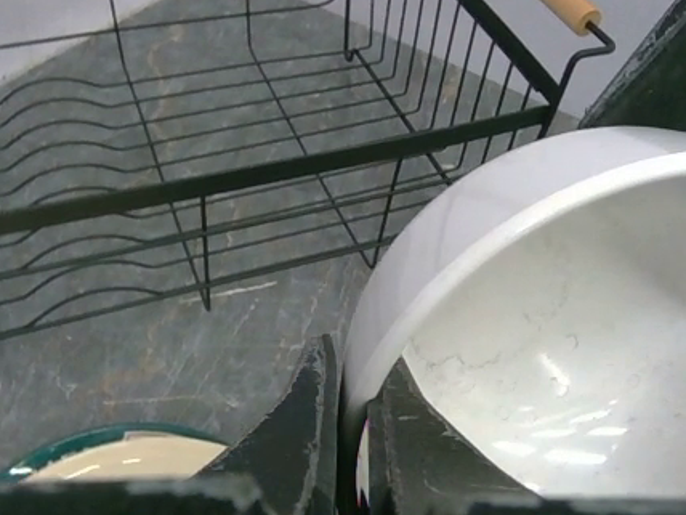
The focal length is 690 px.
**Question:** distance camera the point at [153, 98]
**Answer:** 63.7cm

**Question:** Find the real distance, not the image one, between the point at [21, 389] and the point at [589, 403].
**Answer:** 37.9cm

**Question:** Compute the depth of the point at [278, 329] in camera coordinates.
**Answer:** 48.0cm

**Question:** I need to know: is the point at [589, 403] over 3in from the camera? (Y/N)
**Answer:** Y

